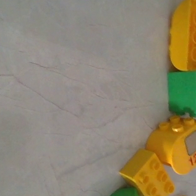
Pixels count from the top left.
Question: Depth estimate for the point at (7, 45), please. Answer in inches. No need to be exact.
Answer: 6 inches.

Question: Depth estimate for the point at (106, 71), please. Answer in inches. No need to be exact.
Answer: 8 inches.

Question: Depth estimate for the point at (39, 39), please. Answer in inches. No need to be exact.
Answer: 7 inches.

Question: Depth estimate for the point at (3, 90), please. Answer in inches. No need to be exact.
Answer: 6 inches.

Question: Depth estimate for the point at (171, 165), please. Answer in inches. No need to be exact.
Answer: 8 inches.

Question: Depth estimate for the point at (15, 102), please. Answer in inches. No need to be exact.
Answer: 7 inches.

